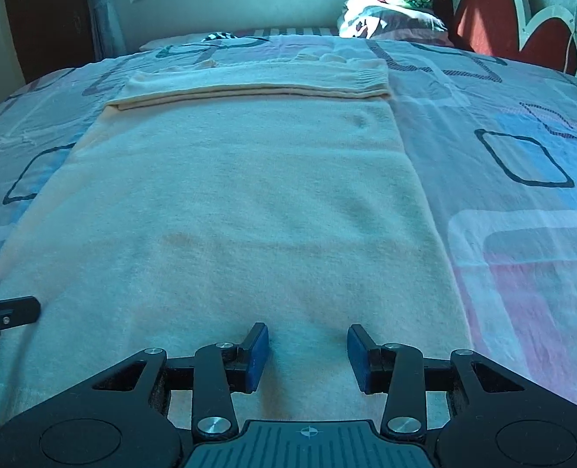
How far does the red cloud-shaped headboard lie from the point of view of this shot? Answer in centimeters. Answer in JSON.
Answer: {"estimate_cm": 89.3}
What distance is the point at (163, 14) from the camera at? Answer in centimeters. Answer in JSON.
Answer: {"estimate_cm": 173.3}
